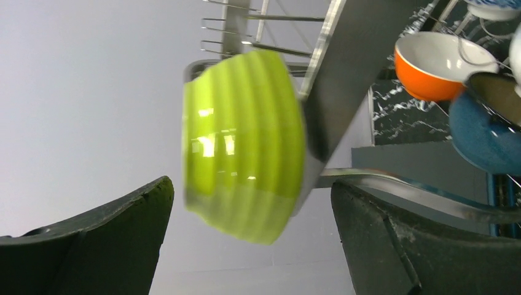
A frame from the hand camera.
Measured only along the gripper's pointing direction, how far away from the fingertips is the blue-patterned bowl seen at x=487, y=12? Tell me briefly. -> Approximately 8.2 in.
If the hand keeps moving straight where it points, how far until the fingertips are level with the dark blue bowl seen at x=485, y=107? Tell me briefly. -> It's 3.9 in.
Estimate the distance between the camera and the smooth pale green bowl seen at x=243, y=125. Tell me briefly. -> It's roughly 4.6 in from the lens.
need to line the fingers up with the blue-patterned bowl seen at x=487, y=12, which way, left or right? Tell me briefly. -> Pretty sure it's right.
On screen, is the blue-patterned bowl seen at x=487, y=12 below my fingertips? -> No.
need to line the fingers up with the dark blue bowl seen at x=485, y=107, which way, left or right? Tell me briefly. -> Pretty sure it's right.
